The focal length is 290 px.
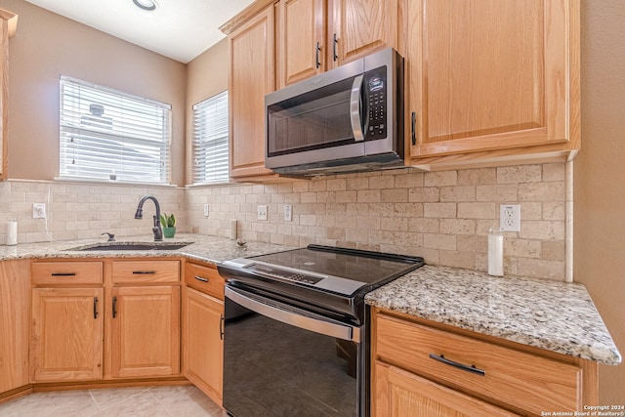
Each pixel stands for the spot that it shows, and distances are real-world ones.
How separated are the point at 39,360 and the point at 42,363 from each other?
3cm

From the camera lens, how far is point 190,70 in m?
3.04

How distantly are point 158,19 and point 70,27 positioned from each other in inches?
29.3

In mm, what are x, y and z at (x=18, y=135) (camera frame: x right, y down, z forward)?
(-2195, -546, 2127)

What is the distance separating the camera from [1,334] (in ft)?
5.48

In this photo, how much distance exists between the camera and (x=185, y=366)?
6.10 ft

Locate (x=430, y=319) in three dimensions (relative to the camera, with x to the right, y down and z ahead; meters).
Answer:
(0.35, 0.33, 0.85)

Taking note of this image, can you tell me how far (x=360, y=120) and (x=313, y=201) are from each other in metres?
0.83

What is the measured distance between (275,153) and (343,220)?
58 cm

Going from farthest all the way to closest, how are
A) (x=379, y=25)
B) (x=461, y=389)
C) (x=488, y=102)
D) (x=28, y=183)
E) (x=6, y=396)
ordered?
(x=28, y=183) > (x=6, y=396) > (x=379, y=25) > (x=488, y=102) > (x=461, y=389)

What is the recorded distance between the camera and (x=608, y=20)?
106 cm

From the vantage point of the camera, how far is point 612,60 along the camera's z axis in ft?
3.44

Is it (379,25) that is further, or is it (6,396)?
(6,396)

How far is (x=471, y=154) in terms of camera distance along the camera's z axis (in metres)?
1.09

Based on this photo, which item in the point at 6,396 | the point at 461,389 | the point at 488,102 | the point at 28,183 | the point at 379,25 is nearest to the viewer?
the point at 461,389

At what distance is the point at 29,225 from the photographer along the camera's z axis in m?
2.17

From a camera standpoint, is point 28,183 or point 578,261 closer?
point 578,261

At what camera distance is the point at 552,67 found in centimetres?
92

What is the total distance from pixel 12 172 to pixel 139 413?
1948 mm

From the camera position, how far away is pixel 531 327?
72cm

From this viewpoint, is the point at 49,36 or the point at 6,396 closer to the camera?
the point at 6,396

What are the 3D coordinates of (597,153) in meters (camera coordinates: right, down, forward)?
(1.07, -0.21, 1.08)

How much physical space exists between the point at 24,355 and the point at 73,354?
0.85 ft
